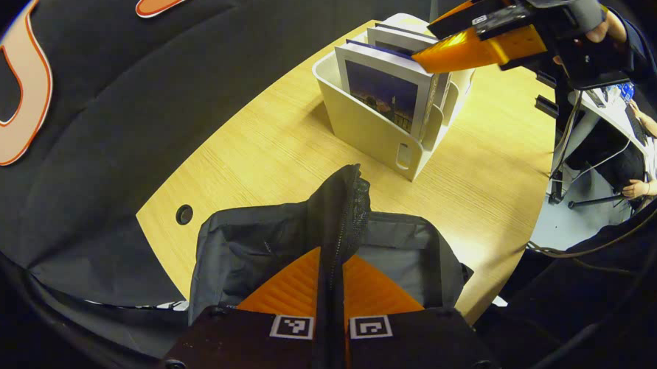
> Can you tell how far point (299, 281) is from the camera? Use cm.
~10.7 cm
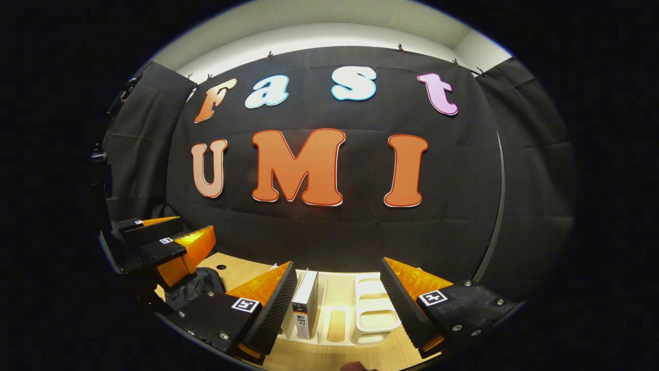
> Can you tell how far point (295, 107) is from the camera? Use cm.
~56.6 cm
